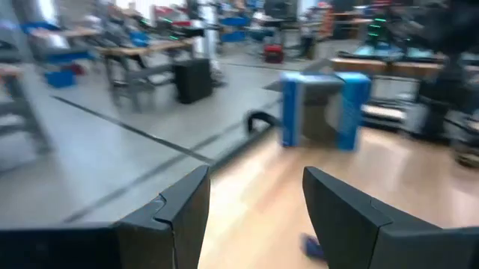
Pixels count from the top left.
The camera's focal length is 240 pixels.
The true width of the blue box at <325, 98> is 165mm.
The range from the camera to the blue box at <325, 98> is 536mm.
